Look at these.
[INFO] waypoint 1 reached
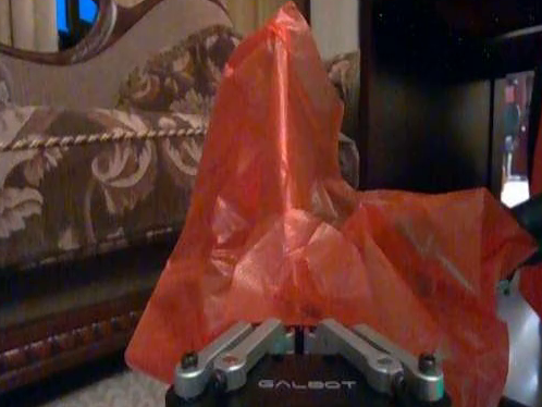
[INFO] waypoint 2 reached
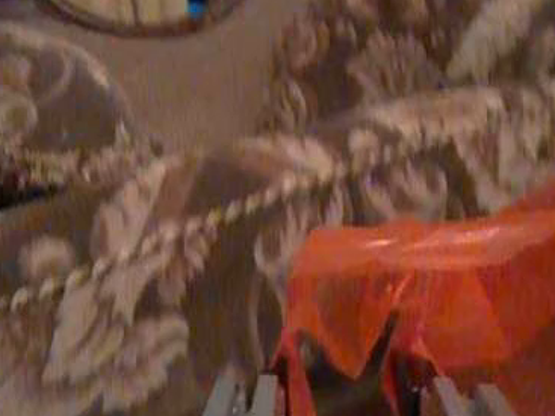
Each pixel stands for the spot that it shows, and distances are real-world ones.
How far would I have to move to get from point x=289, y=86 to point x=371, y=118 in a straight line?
61 cm
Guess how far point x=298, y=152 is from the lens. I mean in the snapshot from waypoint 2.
63 cm
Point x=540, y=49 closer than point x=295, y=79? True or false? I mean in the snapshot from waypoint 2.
True
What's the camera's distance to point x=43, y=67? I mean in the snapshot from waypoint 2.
65 cm
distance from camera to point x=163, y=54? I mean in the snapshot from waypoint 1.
156 cm
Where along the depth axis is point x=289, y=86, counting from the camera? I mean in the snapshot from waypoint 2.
128 cm
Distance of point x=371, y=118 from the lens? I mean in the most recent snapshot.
69 cm
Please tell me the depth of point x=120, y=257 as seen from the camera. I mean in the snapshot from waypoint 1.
79 cm
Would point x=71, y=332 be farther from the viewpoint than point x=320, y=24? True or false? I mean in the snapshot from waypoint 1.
False
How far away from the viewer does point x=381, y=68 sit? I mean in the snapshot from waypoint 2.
132 cm
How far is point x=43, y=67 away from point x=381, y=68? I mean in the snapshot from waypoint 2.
90 cm
